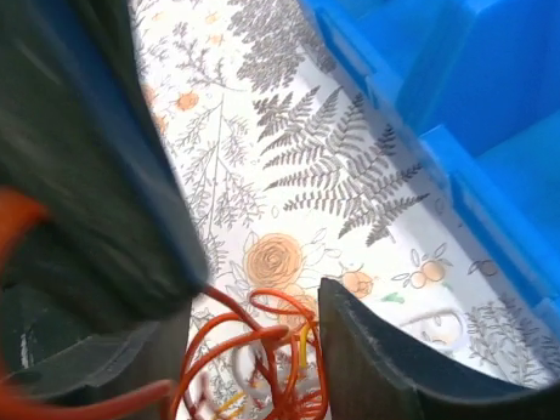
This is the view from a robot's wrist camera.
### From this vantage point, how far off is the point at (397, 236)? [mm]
291 mm.

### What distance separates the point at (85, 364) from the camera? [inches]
3.1 in.

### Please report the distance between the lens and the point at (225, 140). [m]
0.372 m.

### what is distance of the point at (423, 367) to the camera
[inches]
3.1 in.

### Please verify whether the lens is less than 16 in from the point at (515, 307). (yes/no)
Yes.

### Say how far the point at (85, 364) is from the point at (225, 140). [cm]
30.5 cm.

